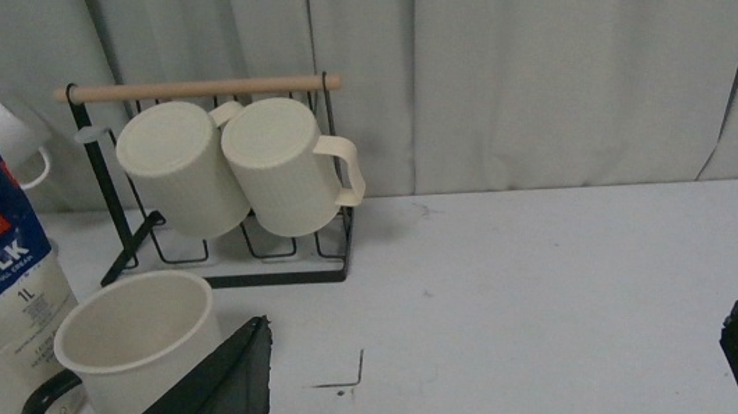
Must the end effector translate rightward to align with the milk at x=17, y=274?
No

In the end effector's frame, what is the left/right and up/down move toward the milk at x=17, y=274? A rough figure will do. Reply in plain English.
The gripper should go 261 mm to the left and 140 mm down.

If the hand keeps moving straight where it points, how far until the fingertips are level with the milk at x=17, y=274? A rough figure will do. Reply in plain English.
Roughly 189 mm.

